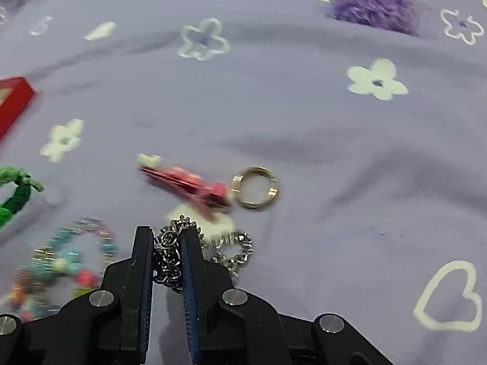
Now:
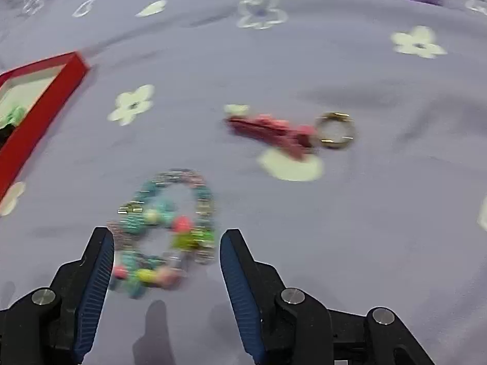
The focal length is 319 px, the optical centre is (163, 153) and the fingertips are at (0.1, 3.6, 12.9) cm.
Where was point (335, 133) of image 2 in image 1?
[255, 191]
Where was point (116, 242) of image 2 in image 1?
[30, 287]
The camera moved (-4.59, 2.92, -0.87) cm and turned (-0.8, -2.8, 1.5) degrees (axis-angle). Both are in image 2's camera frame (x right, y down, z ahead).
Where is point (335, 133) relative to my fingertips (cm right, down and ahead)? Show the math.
Same point in image 1: (255, 191)
Lens distortion: too large to triangulate
Depth by eye ≈ 17.2 cm
Right of the camera ≈ 10.4 cm
Down from the camera ≈ -1.2 cm
Offset = (right, down, depth) − fingertips = (10.4, -1.2, 17.2) − (0.1, 3.6, 12.9) = (10.3, -4.8, 4.3) cm
Between the fingers? no
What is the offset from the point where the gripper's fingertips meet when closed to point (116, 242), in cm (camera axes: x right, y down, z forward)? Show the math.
Same point in image 1: (30, 287)
Lens distortion: too large to triangulate
Depth by eye ≈ 18.8 cm
Right of the camera ≈ -2.8 cm
Down from the camera ≈ 5.4 cm
Offset = (right, down, depth) − fingertips = (-2.8, 5.4, 18.8) − (0.1, 3.6, 12.9) = (-2.9, 1.8, 5.9) cm
Between the fingers? no
